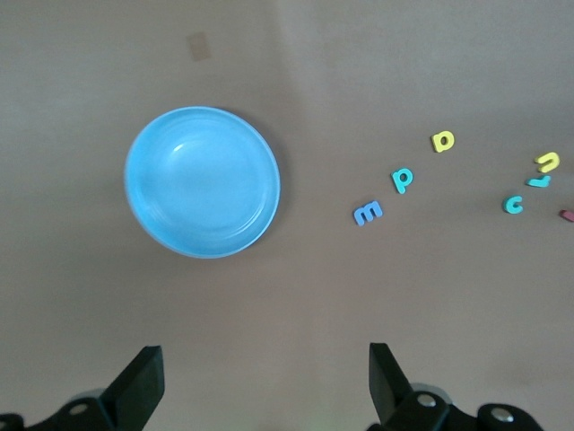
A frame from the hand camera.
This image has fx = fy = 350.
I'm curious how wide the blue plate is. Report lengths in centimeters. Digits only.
19.6
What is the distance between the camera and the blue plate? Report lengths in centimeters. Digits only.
45.7
